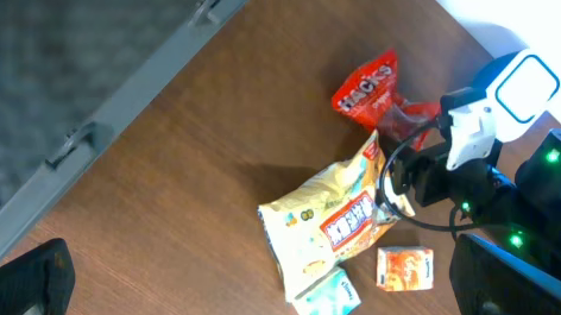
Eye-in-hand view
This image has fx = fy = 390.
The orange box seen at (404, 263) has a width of 57 millimetres.
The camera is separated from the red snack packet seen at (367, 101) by 511 millimetres.
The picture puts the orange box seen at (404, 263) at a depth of 525 millimetres.
